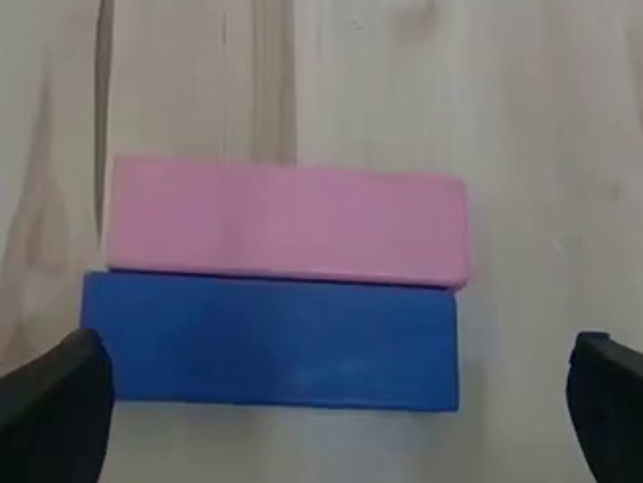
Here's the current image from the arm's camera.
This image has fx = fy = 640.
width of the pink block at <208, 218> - 0.9 inches.
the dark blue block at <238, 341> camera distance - 4.9 inches.
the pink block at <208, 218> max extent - 2.9 inches.
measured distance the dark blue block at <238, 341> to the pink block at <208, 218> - 1.0 inches.
